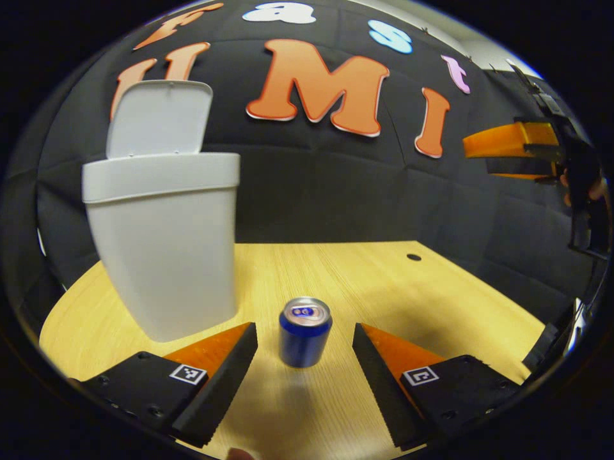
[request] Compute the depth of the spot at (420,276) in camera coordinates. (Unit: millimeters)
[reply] 503 mm
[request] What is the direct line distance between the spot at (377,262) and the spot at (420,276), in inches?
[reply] 5.6 in
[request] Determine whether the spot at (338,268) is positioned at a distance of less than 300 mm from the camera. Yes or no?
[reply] no
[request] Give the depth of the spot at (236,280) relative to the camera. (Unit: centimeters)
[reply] 44.4 cm
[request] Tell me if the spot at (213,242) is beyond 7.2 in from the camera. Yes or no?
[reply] yes
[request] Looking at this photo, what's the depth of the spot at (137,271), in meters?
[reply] 0.176 m
